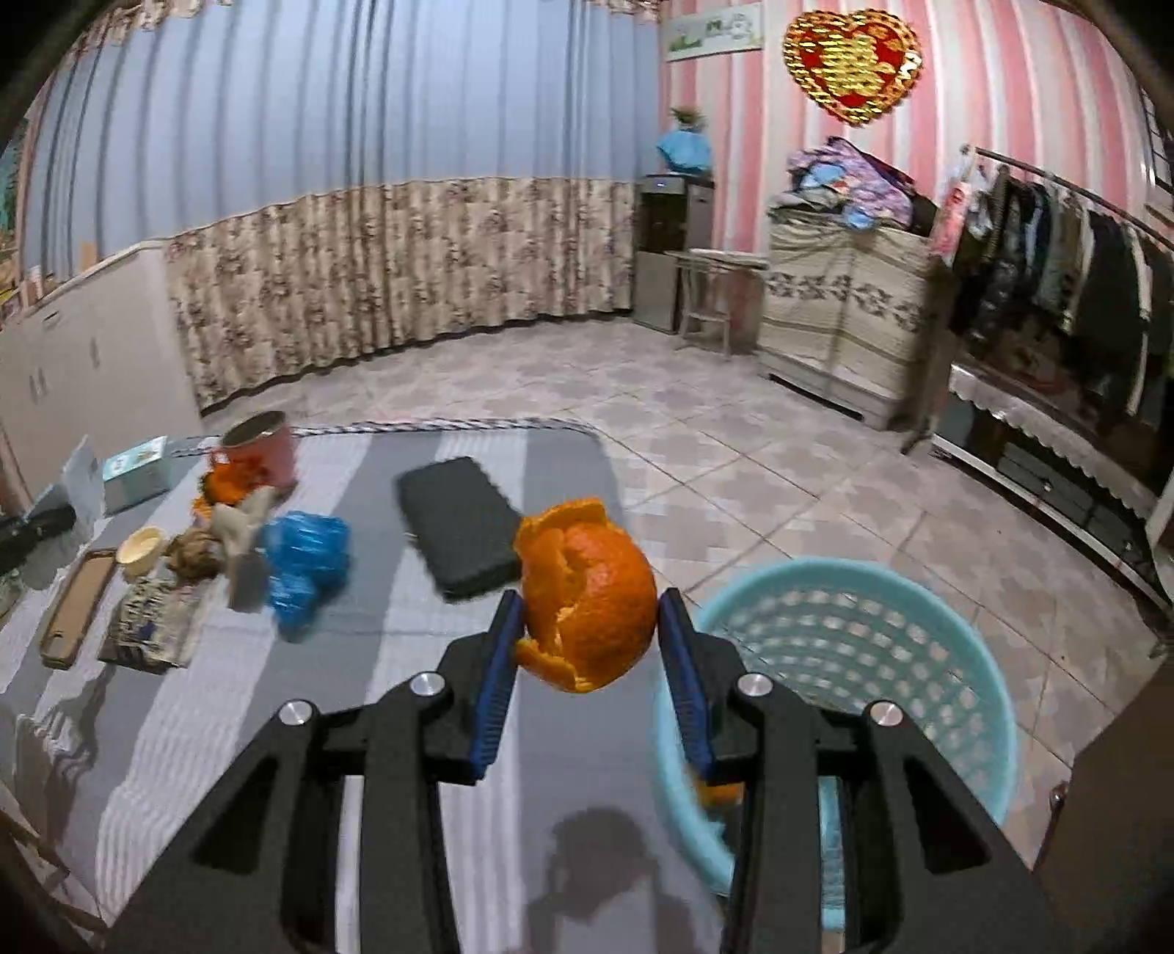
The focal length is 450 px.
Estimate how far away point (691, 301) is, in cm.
249.5
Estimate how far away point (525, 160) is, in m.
2.111
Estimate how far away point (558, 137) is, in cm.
211.8
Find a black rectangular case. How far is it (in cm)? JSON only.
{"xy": [461, 525], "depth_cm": 33.2}
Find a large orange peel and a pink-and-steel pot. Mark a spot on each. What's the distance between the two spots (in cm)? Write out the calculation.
Large orange peel: at (588, 594), depth ≈ 11.0 cm
Pink-and-steel pot: at (260, 443), depth ≈ 33.3 cm
Gap in the image plane ≈ 30.7 cm
Depth gap = 33.3 - 11.0 = 22.3 cm
Total distance = √(gap in the image plane² + depth gap²) = √(30.7² + 22.3²) = 37.9 cm
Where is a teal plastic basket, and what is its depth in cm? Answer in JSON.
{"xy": [844, 660], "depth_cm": 31.1}
